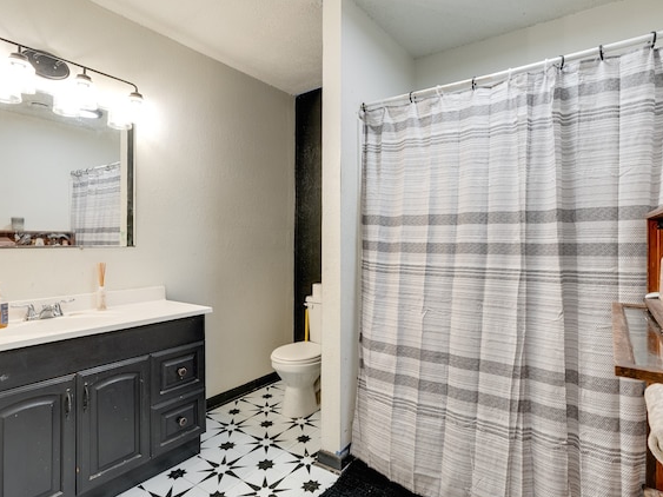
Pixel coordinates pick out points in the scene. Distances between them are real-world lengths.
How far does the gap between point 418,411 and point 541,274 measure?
2.85 feet

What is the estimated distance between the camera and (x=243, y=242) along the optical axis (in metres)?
2.84

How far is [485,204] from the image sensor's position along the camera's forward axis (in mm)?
1594

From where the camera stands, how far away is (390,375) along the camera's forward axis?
6.03ft

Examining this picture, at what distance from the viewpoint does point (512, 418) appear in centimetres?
148

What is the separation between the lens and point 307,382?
250cm

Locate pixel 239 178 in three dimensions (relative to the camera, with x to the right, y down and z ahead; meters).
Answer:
(-0.71, -0.54, 2.80)

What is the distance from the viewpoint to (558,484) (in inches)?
54.3

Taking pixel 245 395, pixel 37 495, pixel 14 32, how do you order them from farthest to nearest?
pixel 245 395 > pixel 14 32 > pixel 37 495

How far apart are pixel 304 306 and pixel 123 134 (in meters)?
1.85

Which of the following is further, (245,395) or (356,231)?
(245,395)

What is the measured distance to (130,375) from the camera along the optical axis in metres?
1.75

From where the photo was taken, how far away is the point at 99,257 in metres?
2.07

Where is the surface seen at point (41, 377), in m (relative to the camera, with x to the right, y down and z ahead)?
(-1.16, 0.52, 1.50)

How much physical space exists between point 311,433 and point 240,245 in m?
1.44

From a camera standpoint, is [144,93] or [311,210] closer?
[144,93]

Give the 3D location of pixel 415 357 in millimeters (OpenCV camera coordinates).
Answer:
(421, 544, 1775)

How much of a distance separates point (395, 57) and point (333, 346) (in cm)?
186

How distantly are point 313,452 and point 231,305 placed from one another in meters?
1.20

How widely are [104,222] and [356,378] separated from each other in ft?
5.51

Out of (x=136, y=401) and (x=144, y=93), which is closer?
(x=136, y=401)

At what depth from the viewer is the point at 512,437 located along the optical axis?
4.82 ft

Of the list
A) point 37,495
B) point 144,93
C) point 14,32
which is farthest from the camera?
point 144,93
